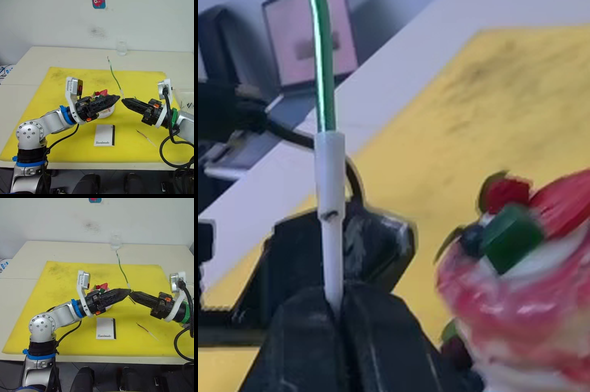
Along the camera's viewing axis, the pink cake seen at 558,274 is 233 millimeters out.
The real-world distance between the pink cake seen at 558,274 and the spot at pixel 512,317 is approximately 23 millimeters.
The spot at pixel 485,28 and the spot at pixel 368,62 sit about 173 millimeters from each other.
The estimated depth of the spot at pixel 368,62 from the camera is 781 millimeters.
Relative to the camera, the spot at pixel 485,28 is deeper than the spot at pixel 512,317 by 427 millimeters.
The photo places the spot at pixel 500,225 at a depth of 239 millimeters.
Looking through the camera, the spot at pixel 523,144 is about 450 millimeters away.
The distance between the lens and the spot at pixel 429,138 is 533 millimeters.
